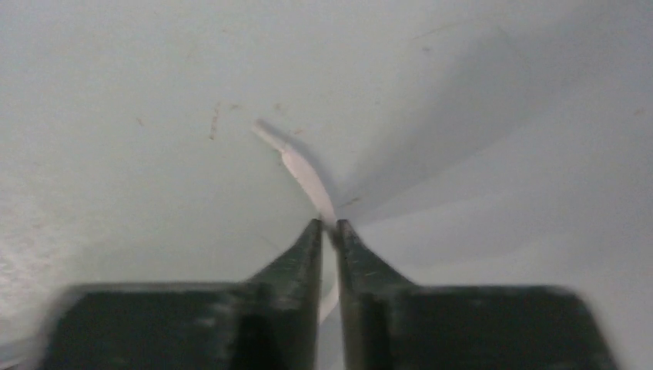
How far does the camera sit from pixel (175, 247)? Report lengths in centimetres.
Maybe 14.4 cm.
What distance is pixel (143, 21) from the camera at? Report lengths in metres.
Depth: 0.113 m.
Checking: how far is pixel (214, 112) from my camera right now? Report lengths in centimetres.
Roughly 12.8 cm.
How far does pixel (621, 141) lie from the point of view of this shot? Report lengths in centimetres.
Roughly 17.0 cm from the viewpoint.
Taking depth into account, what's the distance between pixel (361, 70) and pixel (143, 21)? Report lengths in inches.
Estimated: 3.1 in.
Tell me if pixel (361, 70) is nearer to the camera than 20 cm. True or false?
True.
